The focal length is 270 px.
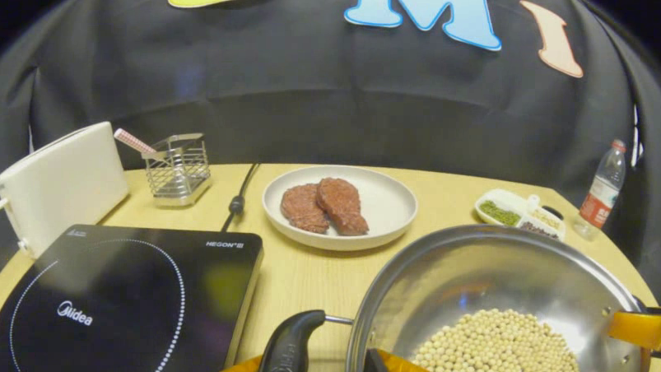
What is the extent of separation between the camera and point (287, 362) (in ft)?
0.305

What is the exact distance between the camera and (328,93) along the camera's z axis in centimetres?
51.9

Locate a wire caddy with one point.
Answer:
[177, 169]

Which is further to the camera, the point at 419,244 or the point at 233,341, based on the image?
the point at 419,244

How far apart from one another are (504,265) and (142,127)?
73.0cm

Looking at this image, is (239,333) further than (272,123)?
No

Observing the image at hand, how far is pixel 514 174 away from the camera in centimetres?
60.1

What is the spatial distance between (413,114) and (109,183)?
0.615 metres

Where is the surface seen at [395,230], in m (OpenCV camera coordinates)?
(0.071, 0.054, 0.277)

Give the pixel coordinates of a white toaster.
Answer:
[61, 184]

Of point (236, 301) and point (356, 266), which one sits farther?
point (356, 266)

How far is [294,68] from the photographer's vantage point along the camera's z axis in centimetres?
49.2

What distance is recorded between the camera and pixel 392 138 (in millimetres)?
567

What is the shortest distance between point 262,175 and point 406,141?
12.67 inches

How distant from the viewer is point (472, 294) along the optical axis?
0.195m

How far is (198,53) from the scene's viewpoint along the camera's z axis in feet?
1.490

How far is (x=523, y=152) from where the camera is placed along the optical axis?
573 millimetres

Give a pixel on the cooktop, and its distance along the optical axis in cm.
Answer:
(118, 318), 11.9 cm

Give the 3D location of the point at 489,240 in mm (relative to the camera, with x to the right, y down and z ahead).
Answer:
(141, 48, 198)

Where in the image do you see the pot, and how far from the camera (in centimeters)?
(497,318), 18.2 centimeters

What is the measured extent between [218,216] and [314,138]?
0.291m
